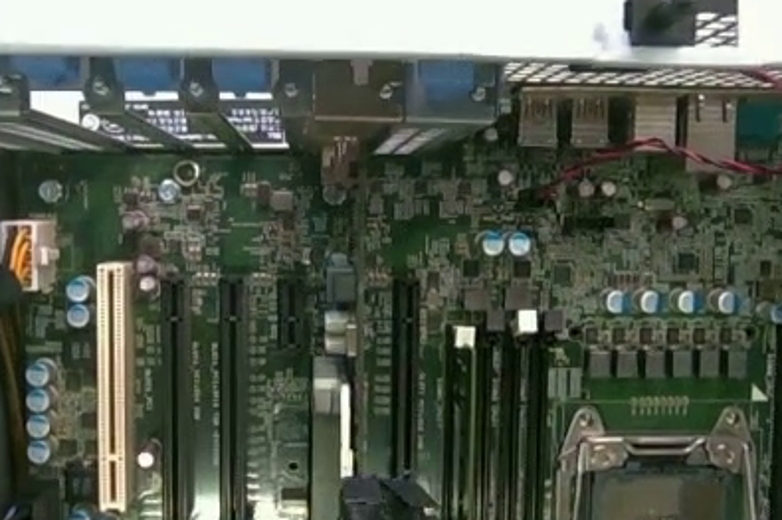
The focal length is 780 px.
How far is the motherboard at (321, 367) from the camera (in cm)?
28.3
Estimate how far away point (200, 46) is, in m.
0.13
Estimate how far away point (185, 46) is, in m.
0.13
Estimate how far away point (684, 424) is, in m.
0.29
